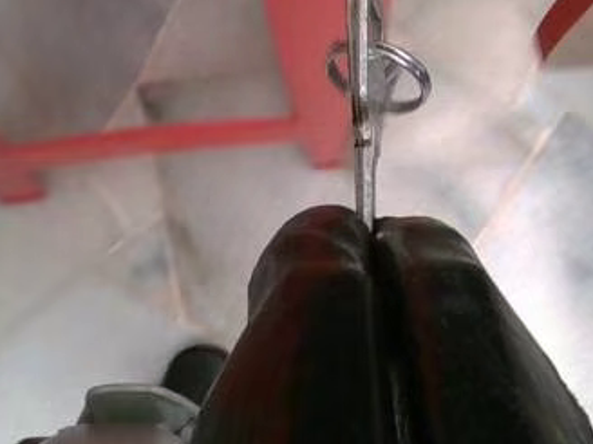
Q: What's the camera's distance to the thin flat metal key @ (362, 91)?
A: 107 mm
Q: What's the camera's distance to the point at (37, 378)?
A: 606 mm
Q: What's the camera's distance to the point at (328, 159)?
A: 578 mm
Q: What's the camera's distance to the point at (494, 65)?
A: 627 mm
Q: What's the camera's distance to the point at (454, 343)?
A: 64 mm
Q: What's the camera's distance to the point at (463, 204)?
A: 620 mm
